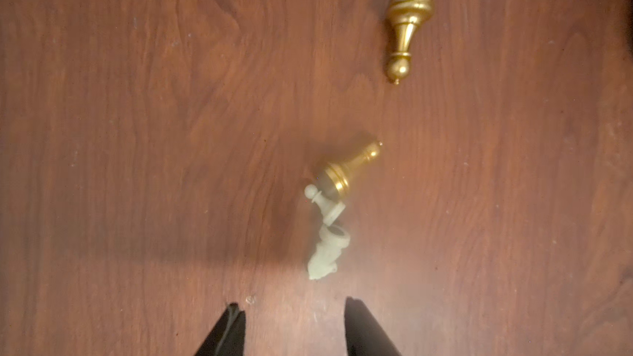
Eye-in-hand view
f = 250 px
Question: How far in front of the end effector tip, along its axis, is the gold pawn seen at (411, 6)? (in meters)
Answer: Approximately 0.096m.

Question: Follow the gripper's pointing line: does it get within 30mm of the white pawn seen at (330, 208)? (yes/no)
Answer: Yes.

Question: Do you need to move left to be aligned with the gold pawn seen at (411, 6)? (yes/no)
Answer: No.

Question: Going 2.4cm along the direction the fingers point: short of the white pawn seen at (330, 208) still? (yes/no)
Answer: Yes.

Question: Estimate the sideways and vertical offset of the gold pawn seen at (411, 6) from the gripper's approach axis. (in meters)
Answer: 0.062m to the right and 0.100m up.

